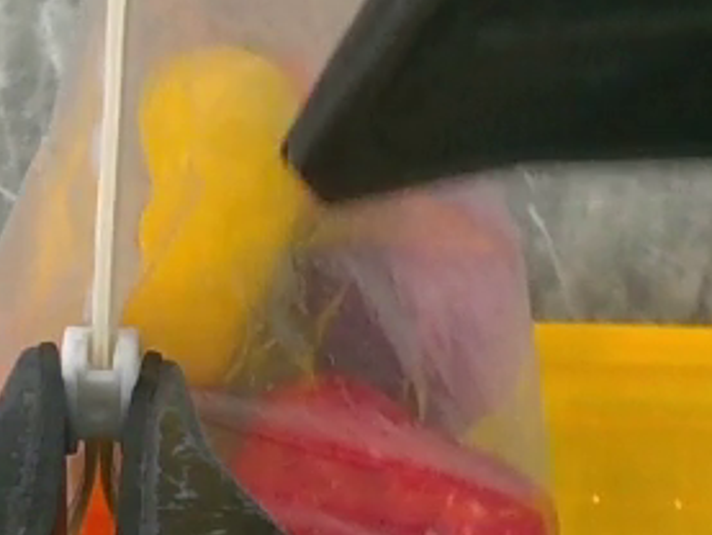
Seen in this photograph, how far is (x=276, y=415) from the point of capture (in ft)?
0.57

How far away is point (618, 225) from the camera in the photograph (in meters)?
0.41

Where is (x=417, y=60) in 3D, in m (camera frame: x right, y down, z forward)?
(0.007, -0.024, 0.132)

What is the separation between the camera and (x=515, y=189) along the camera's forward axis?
0.42 m

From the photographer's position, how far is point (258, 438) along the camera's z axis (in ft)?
0.56

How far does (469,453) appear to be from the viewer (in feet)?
0.68

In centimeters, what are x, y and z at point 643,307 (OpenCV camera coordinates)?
(9.7, 1.4, 40.5)

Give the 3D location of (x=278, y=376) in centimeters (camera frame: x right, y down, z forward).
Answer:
(-1.3, 1.8, 18.0)

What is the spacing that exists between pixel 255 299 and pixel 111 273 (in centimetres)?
4.0

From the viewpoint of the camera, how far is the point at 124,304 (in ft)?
0.48

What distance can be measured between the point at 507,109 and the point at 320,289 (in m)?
0.07

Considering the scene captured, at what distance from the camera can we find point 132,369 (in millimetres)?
129

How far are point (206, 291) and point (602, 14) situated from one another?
0.07 metres

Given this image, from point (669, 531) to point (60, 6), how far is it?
0.31m

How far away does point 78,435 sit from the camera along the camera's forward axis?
0.11 meters

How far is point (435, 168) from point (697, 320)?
0.28m

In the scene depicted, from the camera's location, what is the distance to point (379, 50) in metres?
0.13
